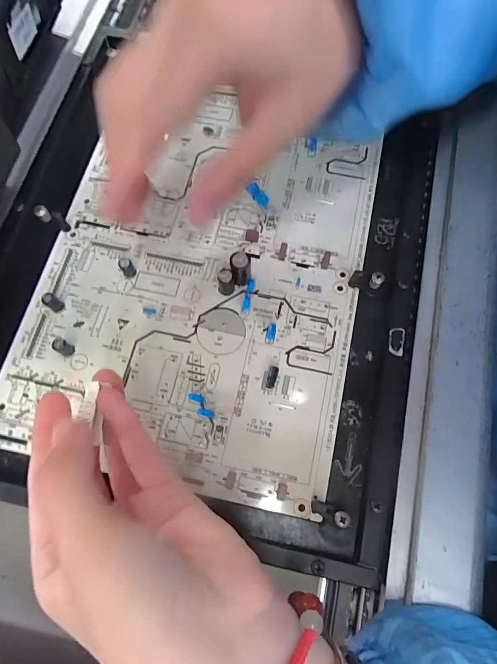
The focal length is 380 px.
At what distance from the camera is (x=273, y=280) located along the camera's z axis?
243 millimetres

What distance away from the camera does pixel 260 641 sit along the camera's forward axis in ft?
0.359

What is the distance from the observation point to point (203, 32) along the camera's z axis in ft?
0.441

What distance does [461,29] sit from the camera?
17.3 cm

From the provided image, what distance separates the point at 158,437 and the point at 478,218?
0.241 meters

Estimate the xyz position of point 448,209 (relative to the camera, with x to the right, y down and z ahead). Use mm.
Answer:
(131, -79, 252)

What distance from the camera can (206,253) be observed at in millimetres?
250

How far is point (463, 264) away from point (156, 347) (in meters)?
0.194

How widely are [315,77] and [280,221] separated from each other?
0.108 meters

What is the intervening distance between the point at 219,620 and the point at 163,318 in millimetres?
163

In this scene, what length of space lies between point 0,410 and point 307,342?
183mm

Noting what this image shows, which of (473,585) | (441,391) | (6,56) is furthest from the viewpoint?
(6,56)

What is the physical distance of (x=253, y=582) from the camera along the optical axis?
0.126 metres

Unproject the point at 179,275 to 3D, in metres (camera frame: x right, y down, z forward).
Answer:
(-0.044, -0.035, 0.245)

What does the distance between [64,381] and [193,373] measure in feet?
0.247

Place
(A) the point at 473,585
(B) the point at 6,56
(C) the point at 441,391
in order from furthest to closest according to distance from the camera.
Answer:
(B) the point at 6,56
(C) the point at 441,391
(A) the point at 473,585

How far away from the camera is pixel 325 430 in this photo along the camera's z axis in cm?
20.7

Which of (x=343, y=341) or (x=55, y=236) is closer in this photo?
(x=343, y=341)

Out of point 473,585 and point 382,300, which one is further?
point 382,300

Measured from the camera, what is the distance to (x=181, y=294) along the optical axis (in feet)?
0.787

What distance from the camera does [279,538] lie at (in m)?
0.190

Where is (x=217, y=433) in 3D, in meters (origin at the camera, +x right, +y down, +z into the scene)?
(-0.018, 0.058, 0.207)

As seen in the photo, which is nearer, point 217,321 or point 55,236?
point 217,321
